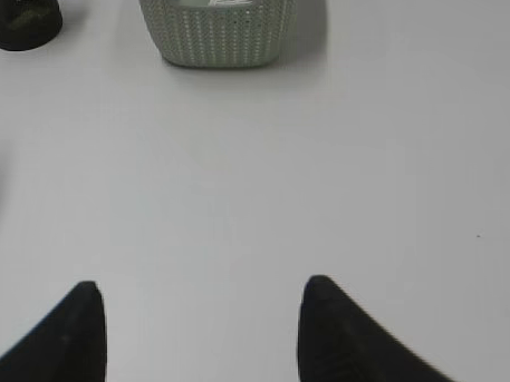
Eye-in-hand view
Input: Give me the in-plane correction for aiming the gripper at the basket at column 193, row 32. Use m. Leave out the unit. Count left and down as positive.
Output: (0.002, -0.014)
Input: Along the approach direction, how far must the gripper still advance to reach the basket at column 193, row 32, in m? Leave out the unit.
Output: 0.403
